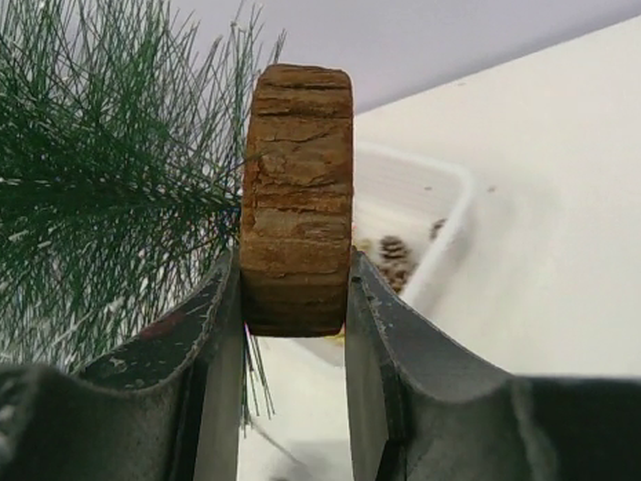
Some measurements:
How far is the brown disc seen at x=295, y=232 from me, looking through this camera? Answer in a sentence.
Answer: The camera is separated from the brown disc seen at x=295, y=232 by 4.9 in.
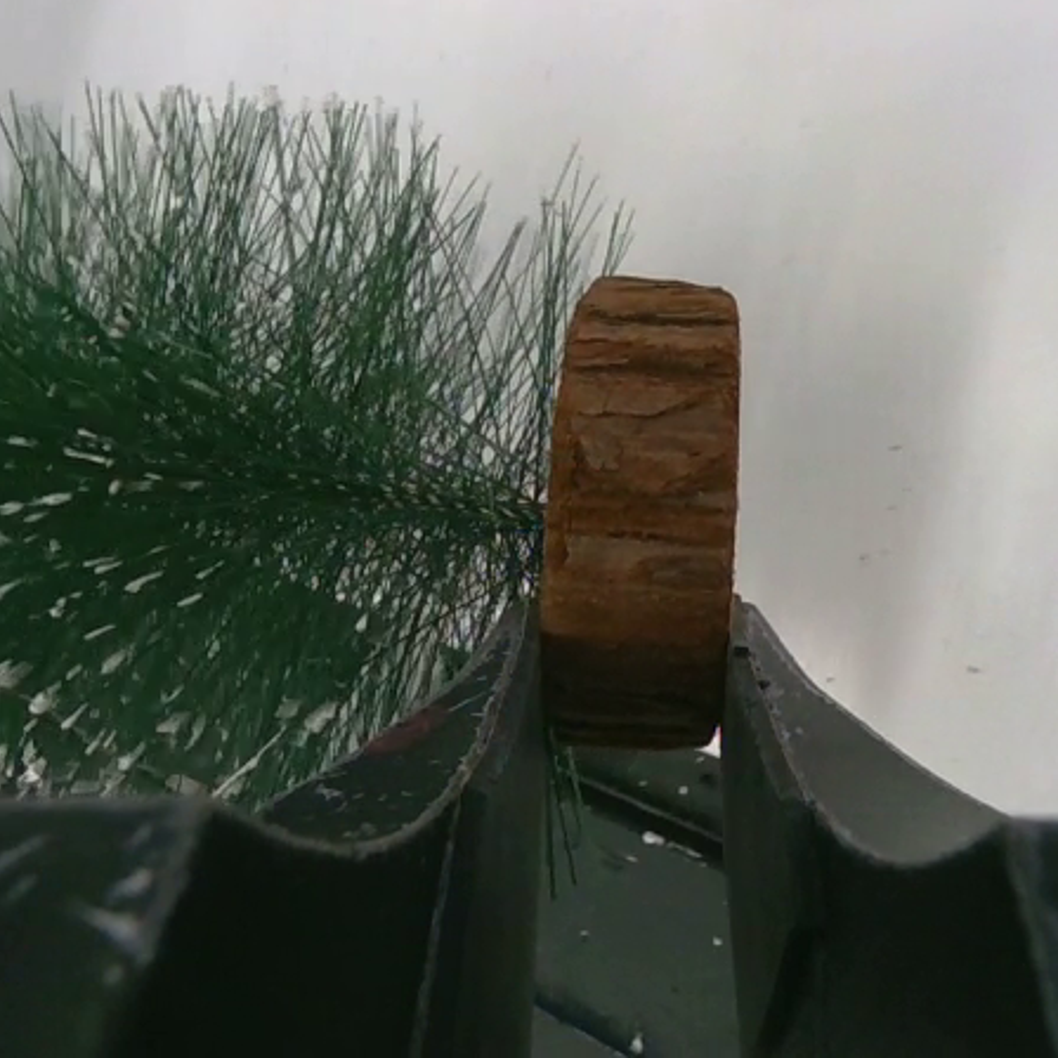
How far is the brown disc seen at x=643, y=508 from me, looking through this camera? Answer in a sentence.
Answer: The camera is separated from the brown disc seen at x=643, y=508 by 4.9 in.
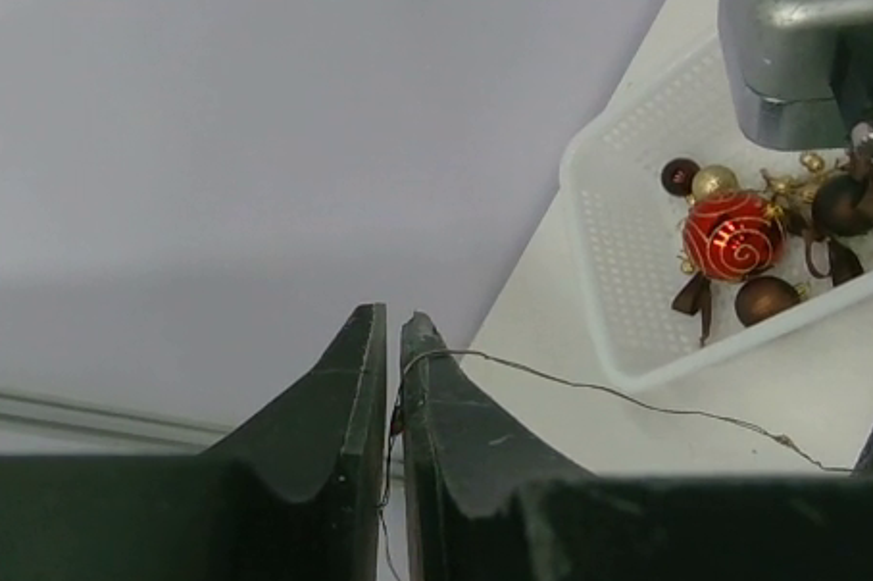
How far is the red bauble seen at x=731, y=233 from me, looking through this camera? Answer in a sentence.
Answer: The camera is separated from the red bauble seen at x=731, y=233 by 23.2 in.
